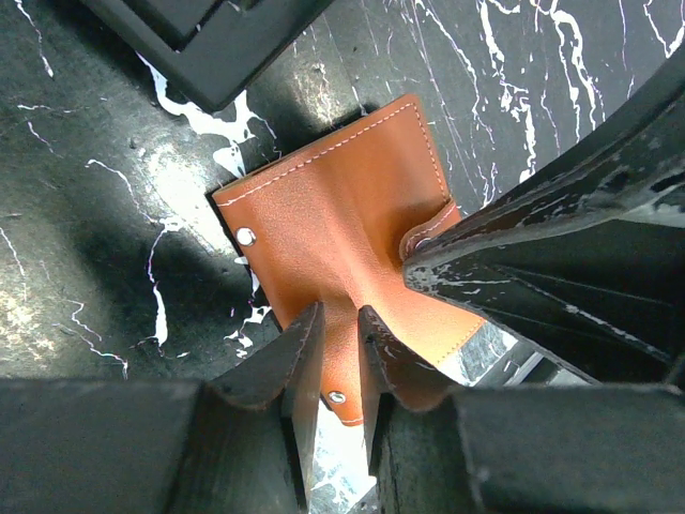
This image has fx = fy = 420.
Compare the depth of the surface at (27, 32) and the surface at (476, 480). Which is farther? Reply in plain English.
Answer:
Probably the surface at (27, 32).
Compare the depth of the surface at (184, 120) and the surface at (655, 369). Which is farther? Reply in plain English.
Answer:
Probably the surface at (184, 120).
Compare the depth of the surface at (78, 368) and the surface at (600, 193). Which is farther? Reply in plain English.
Answer:
Probably the surface at (78, 368).
Is it more than 20cm from the camera to the surface at (233, 177)? Yes or no?
Answer:
No
